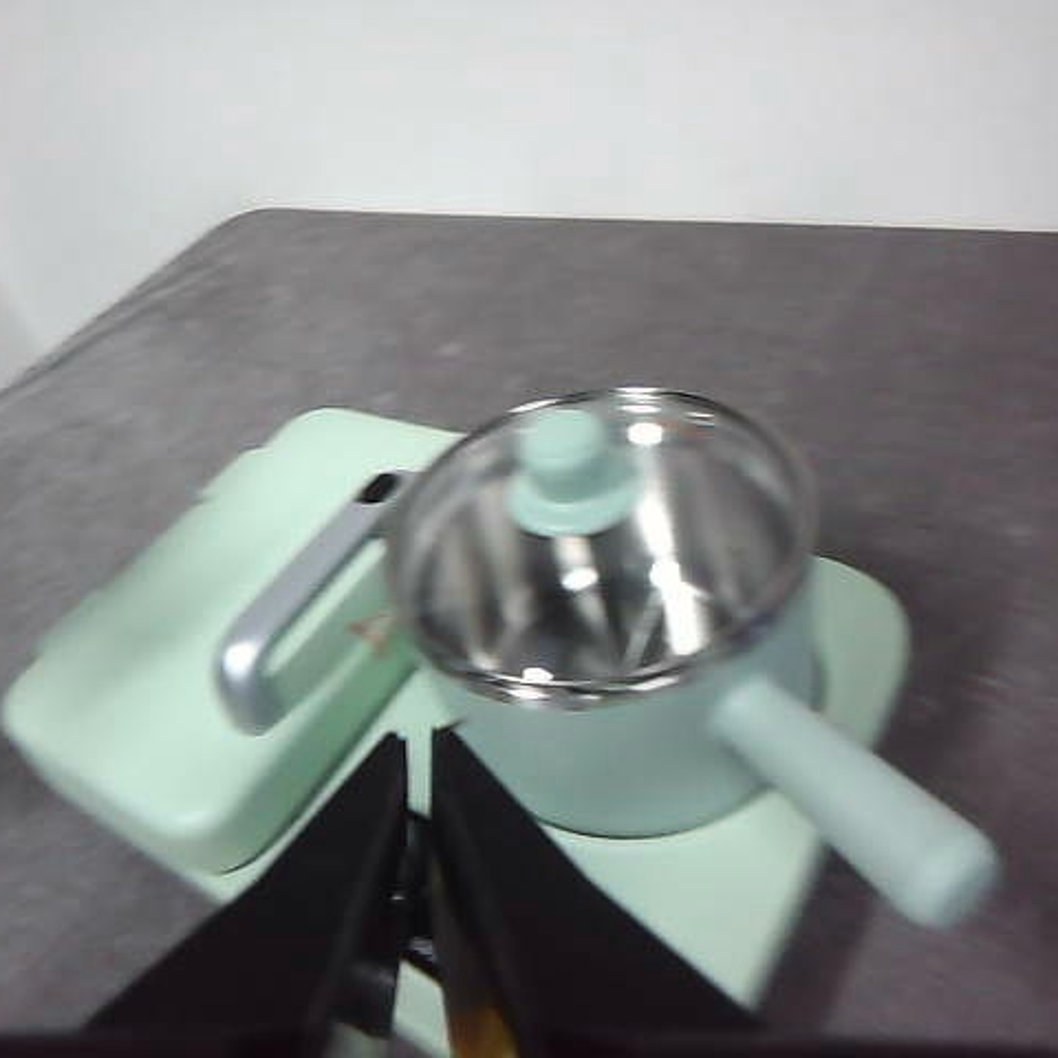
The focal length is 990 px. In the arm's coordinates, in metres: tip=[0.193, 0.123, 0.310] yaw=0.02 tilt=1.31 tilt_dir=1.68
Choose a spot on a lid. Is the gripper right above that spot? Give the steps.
Lid: at (596, 545)
Spot straight below the gripper: below the picture
Offset right in the picture: about 0.023 m
Offset up in the picture: about 0.203 m
Picture right, in the arm's axes = (cos(yaw), sin(yaw)) = (cos(0.02), sin(0.02)) = (1.000, 0.020)
Picture up, in the arm's axes = (-sin(yaw), cos(yaw)) = (-0.020, 1.000)
Move = offset right * picture right + offset up * picture up = 0.023 * (1.000, 0.020) + 0.203 * (-0.020, 1.000) = (0.019, 0.203) m
New position = tip + move = (0.193, 0.123) + (0.019, 0.203) = (0.212, 0.326) m
Length of the move = sqrt(0.019^2 + 0.203^2) = 0.204 m
Lined up (within 0.02 m)? 0.204 >= 0.02, so no
